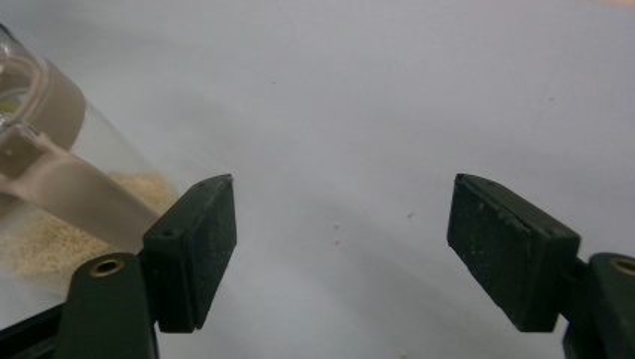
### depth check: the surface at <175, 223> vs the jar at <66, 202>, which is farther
the jar at <66, 202>

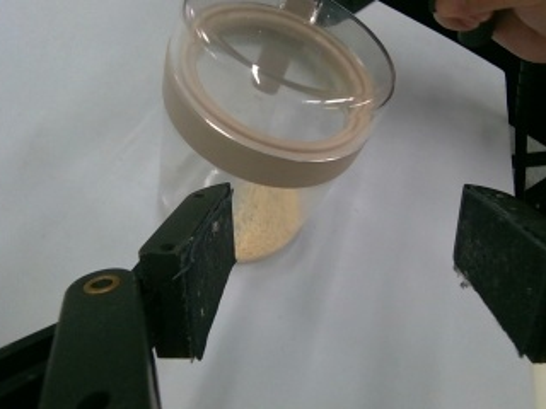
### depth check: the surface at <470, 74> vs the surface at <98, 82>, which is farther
the surface at <470, 74>

